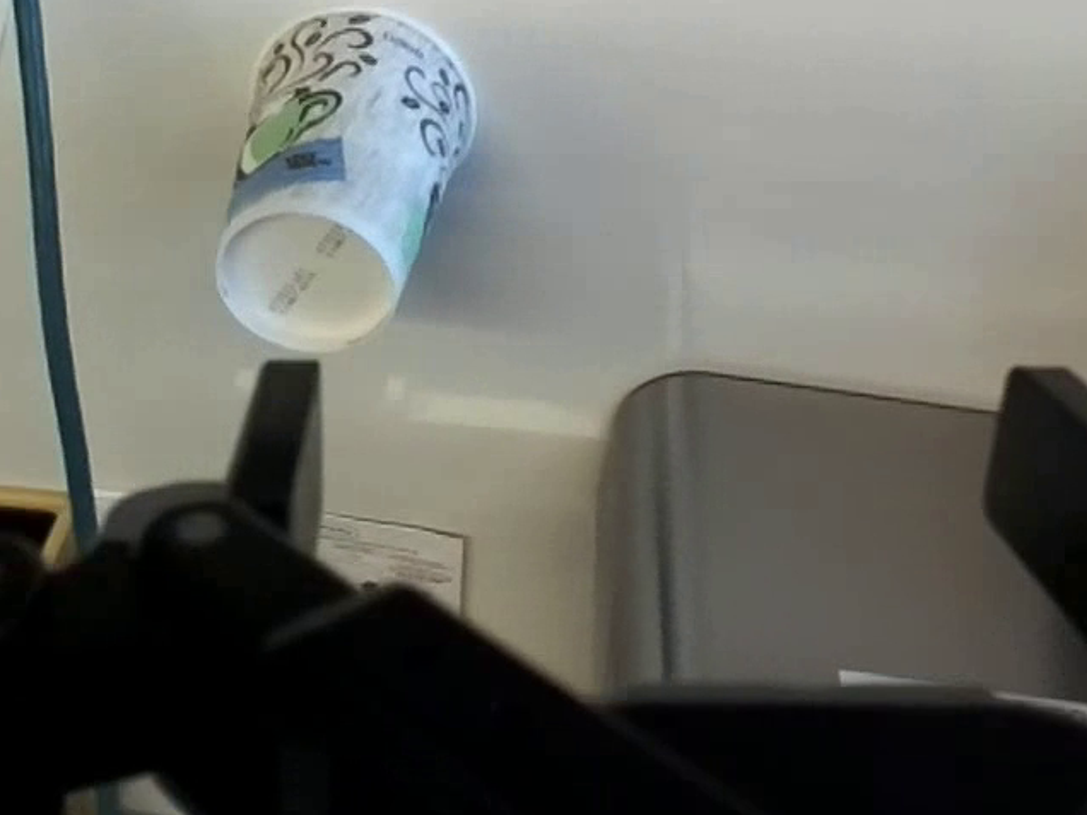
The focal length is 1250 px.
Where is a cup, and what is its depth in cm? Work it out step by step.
Position in the image: (356, 130)
Opposite edges: (235, 163), (436, 205)
Size in the image = sqrt((436 - 235)**2 + (205 - 163)**2) = 205 px
Real size ~ 7.0 cm
Distance from the camera = focal length * real size / size in the image = 1250 * 7.0 / 205 = 42.7 cm
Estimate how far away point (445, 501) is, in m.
0.63
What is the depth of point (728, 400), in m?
0.55
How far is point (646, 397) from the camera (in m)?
0.56
